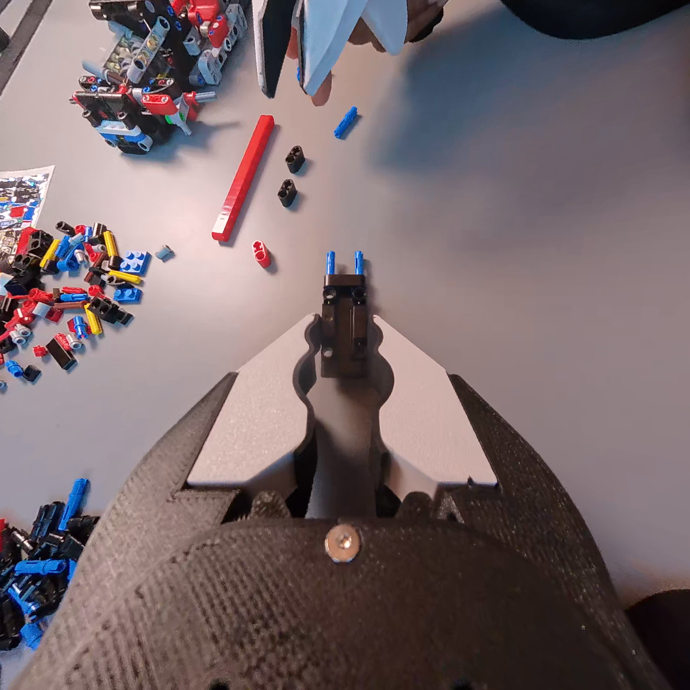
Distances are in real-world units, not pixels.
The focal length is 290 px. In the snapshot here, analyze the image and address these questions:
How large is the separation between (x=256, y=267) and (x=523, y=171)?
0.552 feet

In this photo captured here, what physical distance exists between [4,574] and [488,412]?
240 mm

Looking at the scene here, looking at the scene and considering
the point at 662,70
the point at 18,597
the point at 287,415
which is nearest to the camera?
the point at 287,415

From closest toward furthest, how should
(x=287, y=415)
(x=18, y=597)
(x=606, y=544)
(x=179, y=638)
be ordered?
(x=179, y=638)
(x=287, y=415)
(x=606, y=544)
(x=18, y=597)

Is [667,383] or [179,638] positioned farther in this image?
[667,383]

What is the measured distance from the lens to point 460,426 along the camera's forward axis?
7.7 centimetres

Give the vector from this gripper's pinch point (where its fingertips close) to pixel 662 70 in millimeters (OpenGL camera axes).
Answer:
(189, 149, -20)

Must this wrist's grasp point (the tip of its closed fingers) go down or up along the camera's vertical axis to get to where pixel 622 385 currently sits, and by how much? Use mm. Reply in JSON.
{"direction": "down", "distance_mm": 32}

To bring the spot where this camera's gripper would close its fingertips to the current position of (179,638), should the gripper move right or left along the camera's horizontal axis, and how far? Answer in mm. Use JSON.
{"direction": "left", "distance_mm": 23}

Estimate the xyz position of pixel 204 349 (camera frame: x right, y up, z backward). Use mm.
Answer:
(-82, -3, -170)

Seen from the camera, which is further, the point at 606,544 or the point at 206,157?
the point at 206,157

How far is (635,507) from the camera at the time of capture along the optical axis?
117 mm

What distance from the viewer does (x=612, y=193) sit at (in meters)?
0.156

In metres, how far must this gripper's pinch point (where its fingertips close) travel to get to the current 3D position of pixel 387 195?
0.087

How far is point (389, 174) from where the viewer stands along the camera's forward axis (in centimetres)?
18.4

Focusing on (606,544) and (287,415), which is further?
(606,544)

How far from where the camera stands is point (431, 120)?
191 mm

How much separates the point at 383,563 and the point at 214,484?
39mm

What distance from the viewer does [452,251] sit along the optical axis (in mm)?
162

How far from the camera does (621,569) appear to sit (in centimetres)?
11.2

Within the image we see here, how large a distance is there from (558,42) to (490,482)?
0.285m

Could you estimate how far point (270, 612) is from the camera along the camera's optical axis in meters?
0.042

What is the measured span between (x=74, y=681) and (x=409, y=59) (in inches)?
12.37

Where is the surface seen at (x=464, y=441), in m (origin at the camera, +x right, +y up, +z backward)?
(0.030, -0.024, -0.073)

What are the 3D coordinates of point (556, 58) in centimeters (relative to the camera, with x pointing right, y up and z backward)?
(13.8, 18.6, -18.8)

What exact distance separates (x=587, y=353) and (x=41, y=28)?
57.8 centimetres

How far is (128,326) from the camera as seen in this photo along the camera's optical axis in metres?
0.183
